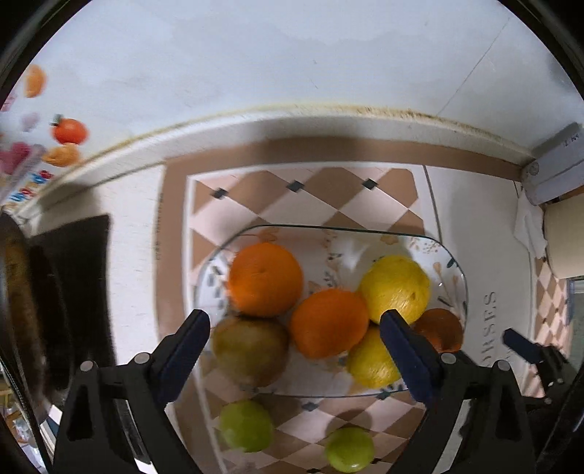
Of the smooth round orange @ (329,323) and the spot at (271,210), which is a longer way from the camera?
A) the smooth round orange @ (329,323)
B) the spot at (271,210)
B)
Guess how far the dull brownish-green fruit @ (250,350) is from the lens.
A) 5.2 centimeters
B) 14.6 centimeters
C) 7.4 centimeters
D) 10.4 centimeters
B)
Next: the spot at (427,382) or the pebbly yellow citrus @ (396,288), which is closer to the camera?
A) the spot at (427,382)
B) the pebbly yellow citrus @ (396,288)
A)
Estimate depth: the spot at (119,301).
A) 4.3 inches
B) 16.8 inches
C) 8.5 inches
C)
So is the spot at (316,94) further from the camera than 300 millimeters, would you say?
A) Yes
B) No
B)
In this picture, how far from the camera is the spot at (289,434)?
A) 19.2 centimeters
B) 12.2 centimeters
A)
